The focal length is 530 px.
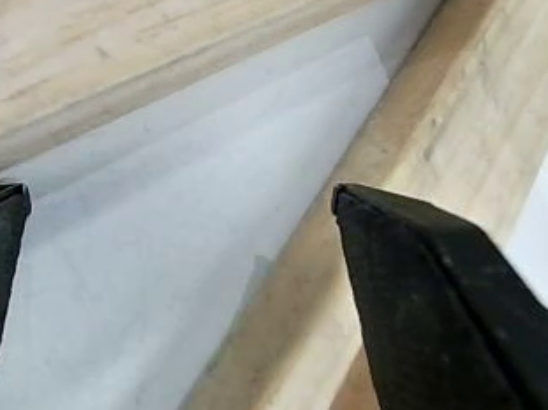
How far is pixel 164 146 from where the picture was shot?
10.7 cm

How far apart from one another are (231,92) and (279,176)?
0.02m

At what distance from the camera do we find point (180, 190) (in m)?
0.11

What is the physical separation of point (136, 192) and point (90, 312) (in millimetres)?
24

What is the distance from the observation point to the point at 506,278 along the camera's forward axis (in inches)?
2.70

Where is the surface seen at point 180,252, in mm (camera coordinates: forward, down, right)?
(107, 10, -19)

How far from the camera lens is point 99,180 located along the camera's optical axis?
0.328 feet

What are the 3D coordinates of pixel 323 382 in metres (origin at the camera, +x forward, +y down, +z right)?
(0.108, 0.034, 0.009)

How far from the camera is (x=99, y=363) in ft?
0.32

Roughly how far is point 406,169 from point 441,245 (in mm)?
55

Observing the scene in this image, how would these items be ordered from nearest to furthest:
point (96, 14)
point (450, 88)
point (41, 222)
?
1. point (96, 14)
2. point (41, 222)
3. point (450, 88)

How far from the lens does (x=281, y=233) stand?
0.408ft

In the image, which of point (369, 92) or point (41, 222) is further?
point (369, 92)

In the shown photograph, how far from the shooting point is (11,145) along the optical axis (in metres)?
0.07

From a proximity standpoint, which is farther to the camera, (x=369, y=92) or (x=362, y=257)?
(x=369, y=92)

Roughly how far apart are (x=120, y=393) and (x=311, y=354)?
0.120 feet

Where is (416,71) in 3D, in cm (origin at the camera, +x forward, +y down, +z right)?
(14.6, -3.5, 3.7)

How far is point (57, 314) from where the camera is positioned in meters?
0.09

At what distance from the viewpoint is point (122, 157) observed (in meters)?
0.10

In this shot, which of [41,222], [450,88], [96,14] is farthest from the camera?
[450,88]

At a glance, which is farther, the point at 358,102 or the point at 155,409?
the point at 358,102

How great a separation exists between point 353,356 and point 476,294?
51 mm

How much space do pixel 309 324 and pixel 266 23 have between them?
5.8cm
